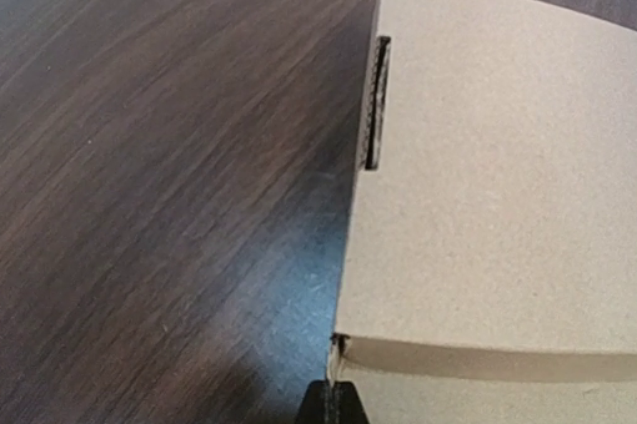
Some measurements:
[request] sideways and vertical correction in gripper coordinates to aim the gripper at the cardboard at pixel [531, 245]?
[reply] Right by 50 mm, then up by 33 mm.
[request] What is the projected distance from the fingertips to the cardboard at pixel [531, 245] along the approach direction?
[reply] 18 mm.
